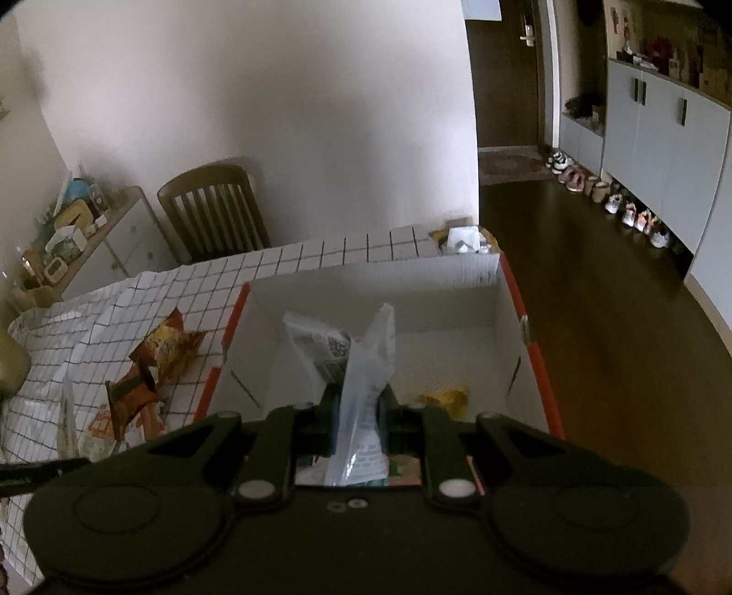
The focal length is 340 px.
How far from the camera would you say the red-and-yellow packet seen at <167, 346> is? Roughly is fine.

That's 40 cm.

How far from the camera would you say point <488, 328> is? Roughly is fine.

That's 39 cm.

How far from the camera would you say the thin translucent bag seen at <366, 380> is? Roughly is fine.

That's 13 cm.

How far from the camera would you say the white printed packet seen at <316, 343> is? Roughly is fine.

That's 14 cm.

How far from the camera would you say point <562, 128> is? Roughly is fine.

That's 209 cm.

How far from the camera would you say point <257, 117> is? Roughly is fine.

That's 98 cm.

